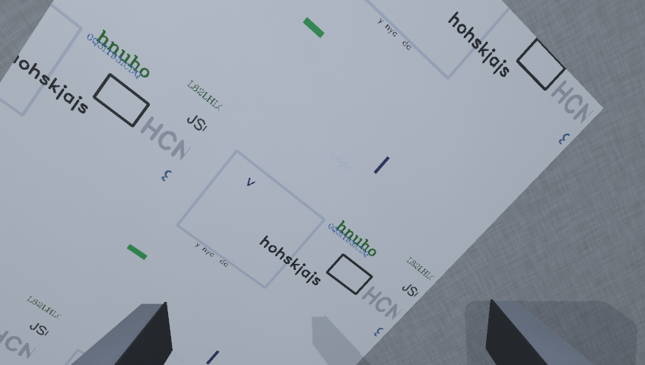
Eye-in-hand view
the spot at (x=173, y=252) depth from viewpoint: 16.9cm
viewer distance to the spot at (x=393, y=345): 18.8cm
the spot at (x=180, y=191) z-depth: 16.3cm
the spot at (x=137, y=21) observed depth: 14.6cm
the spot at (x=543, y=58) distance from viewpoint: 15.8cm
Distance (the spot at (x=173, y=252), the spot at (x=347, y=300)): 8.9cm
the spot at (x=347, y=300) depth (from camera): 18.0cm
